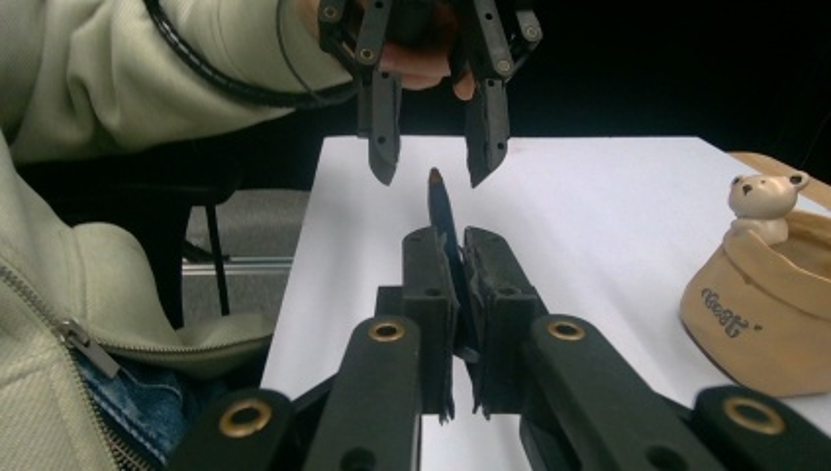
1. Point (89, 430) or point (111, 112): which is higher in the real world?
Point (111, 112).
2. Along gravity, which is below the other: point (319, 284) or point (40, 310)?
Point (319, 284).
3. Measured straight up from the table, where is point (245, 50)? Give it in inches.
5.1 in.
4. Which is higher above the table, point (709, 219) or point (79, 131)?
Point (79, 131).
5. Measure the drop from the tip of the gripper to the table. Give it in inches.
4.9 in.
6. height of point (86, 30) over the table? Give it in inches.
5.2 in.
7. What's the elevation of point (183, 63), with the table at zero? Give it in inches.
4.6 in.
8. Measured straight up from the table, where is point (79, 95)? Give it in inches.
3.4 in.
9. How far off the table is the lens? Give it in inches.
7.6 in.
